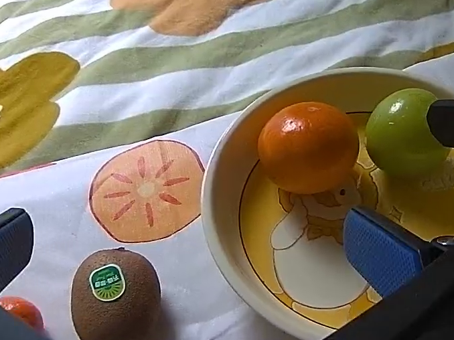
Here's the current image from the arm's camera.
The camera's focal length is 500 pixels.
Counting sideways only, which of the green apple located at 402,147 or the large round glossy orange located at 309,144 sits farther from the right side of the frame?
the large round glossy orange
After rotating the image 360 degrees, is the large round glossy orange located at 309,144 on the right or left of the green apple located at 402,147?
left
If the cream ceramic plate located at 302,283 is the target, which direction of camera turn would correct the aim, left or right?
right
